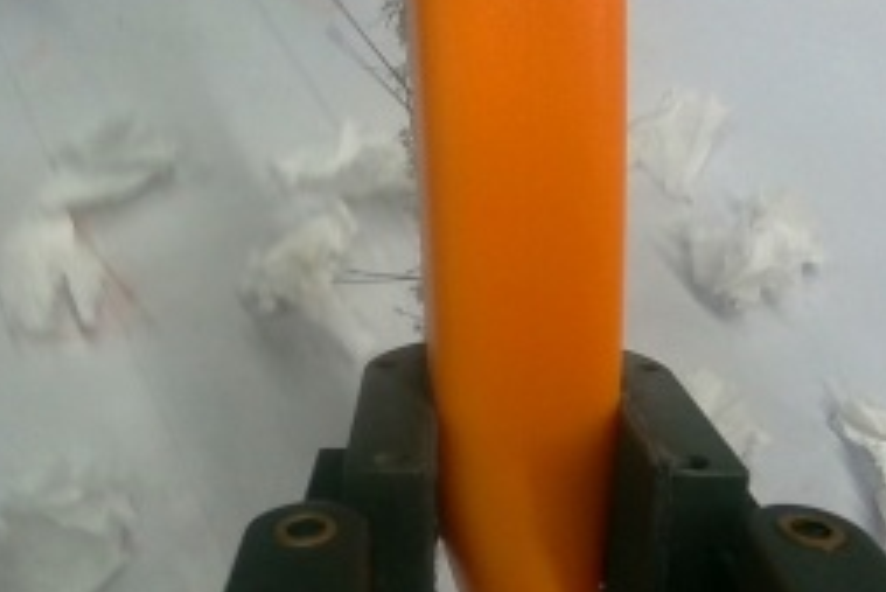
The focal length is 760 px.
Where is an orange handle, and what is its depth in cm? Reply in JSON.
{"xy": [513, 8], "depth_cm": 7.6}
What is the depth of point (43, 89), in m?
0.263
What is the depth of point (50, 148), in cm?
25.2
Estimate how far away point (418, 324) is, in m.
0.232
